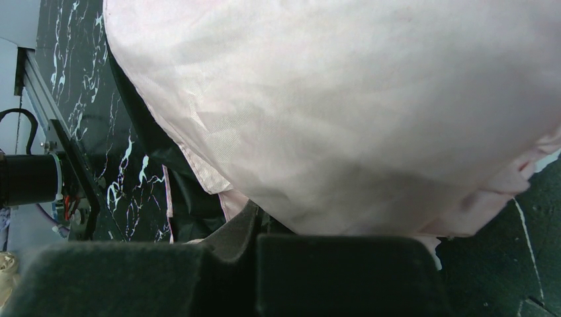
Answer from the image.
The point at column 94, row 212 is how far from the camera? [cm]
32.3 centimetres
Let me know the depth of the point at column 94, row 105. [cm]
31.9 centimetres
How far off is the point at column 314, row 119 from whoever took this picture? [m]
0.072 metres
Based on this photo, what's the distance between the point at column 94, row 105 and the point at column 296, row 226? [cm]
32.6 centimetres
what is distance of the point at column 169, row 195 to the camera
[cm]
22.2 centimetres
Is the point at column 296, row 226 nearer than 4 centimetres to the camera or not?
No
